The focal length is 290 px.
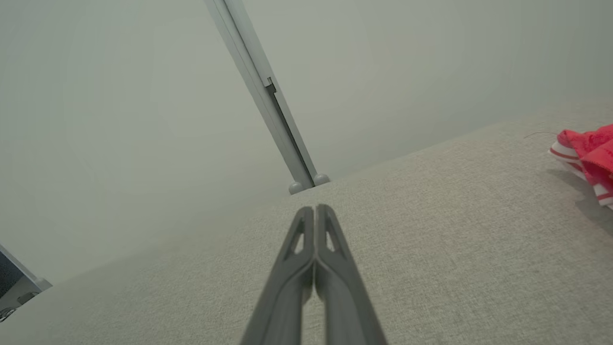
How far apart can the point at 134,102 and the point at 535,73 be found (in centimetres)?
89.8

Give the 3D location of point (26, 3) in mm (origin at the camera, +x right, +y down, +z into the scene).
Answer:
(-587, -356, 606)

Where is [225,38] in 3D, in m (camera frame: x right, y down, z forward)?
(-0.170, -0.281, 0.628)

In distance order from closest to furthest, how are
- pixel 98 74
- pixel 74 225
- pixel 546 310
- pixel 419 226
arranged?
pixel 546 310 < pixel 419 226 < pixel 98 74 < pixel 74 225

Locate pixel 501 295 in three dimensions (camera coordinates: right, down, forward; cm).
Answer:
(12.2, 7.7, 17.6)

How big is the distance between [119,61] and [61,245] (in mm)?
634

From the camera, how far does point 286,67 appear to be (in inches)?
25.50

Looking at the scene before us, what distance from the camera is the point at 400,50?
620mm

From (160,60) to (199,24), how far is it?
119mm

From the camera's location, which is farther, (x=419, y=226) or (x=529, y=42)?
(x=529, y=42)

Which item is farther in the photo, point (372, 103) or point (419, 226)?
point (372, 103)

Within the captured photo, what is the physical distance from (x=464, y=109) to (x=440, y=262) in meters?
0.560

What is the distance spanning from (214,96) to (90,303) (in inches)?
18.39

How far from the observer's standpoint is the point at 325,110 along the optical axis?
2.240ft

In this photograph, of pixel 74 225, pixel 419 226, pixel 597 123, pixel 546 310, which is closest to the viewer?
pixel 546 310

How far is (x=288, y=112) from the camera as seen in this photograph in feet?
2.262

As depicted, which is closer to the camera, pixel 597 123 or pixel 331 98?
pixel 597 123

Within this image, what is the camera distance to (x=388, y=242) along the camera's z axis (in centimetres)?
25.0

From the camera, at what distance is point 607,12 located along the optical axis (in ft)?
1.838

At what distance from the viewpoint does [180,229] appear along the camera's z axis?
0.844 meters

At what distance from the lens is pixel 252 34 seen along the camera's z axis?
62.2 centimetres

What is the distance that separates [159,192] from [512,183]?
79.5cm

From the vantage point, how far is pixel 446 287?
193 millimetres
